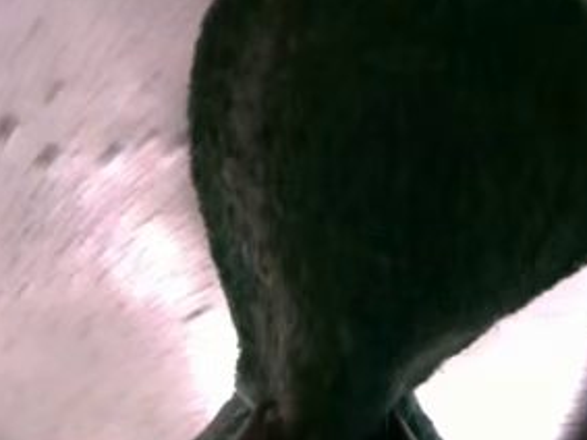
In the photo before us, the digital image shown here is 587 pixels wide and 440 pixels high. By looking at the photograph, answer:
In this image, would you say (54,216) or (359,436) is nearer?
(359,436)

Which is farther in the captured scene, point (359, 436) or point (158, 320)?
point (158, 320)

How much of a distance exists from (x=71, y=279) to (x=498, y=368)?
11.1 cm

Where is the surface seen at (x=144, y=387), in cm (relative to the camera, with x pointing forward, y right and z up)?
(18.0, -3.9, -4.4)

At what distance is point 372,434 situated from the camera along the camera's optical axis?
82 millimetres

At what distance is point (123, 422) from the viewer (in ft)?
0.602

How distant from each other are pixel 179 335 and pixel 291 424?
9.1 centimetres

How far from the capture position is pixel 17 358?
0.584 feet

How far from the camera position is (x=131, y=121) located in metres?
0.157

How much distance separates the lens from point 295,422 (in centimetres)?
8.8

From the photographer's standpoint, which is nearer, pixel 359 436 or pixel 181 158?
pixel 359 436

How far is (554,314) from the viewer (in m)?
0.169

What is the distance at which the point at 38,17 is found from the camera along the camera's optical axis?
0.492 feet

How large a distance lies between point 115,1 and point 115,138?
3.1 centimetres

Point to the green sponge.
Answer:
[424, 179]

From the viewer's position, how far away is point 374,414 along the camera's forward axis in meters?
0.088

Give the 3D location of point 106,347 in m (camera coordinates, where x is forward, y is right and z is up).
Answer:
(0.176, -0.048, -0.033)
